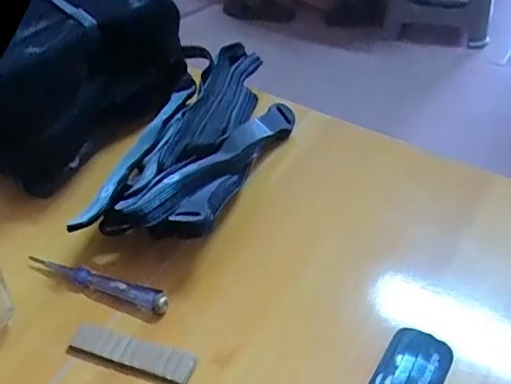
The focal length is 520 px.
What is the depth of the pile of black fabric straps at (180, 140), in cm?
45.1
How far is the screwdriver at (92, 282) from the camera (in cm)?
37.7
